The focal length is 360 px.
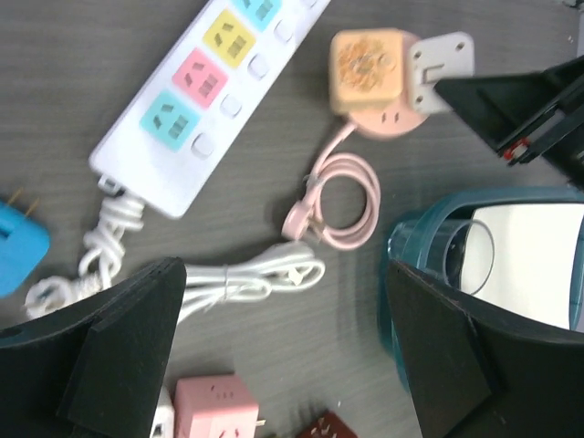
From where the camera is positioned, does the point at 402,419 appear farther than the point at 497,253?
Yes

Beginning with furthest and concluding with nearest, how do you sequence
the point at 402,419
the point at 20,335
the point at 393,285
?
the point at 402,419
the point at 393,285
the point at 20,335

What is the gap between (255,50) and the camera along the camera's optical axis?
0.30 meters

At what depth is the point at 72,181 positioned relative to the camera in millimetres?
272

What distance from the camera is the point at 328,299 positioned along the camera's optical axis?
40.7 centimetres

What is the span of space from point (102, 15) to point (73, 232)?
0.547 feet

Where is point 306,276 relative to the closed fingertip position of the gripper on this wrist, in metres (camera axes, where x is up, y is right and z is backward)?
(-0.036, 0.016, -0.207)

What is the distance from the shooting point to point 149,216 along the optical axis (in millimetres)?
303

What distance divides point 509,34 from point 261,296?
1.683 feet

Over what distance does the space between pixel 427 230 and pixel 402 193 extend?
0.10m

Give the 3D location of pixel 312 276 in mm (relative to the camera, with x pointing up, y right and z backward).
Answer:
(-55, 19, -353)

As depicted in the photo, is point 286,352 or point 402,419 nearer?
point 286,352

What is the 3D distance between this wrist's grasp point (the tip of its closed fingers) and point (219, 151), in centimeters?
17.4

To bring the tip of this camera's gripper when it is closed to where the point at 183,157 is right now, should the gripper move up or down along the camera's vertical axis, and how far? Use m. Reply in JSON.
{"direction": "up", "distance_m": 0.068}

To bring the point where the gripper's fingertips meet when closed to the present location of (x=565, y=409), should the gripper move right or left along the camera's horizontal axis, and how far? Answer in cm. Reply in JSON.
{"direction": "right", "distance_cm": 4.7}

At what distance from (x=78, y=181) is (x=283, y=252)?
0.577 feet

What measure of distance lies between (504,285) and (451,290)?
0.44 meters

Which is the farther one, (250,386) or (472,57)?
(250,386)

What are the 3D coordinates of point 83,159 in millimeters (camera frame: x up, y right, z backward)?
(48, -162, -274)

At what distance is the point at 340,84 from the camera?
308 mm

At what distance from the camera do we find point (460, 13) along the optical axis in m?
0.46

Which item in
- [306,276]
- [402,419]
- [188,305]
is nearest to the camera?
[188,305]

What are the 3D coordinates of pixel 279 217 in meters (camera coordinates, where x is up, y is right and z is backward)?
(0.003, -0.013, -0.364)

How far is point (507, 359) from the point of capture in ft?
0.22

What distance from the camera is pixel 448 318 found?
0.09m

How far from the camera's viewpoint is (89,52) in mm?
268

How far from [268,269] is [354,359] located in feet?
0.65
